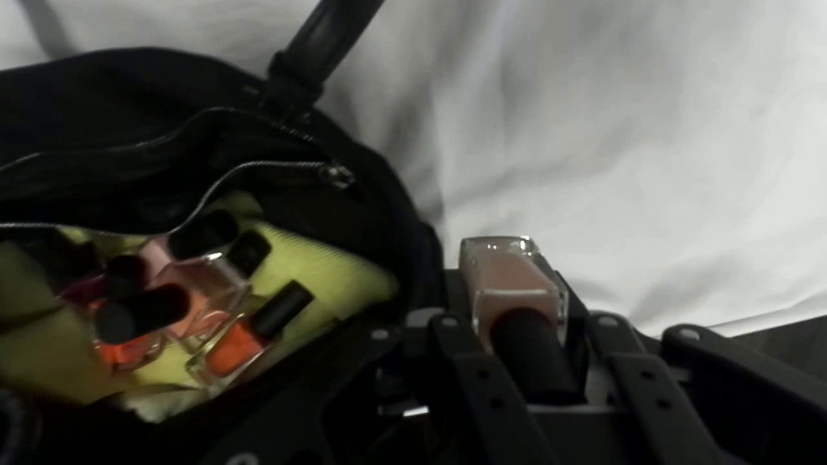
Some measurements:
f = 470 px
The real-world width of the round black cap at (133, 315) is close to 1.9 cm.
From the camera's viewpoint, the farther of the round black cap at (133, 315) and the dark strap at (302, 65) is the round black cap.
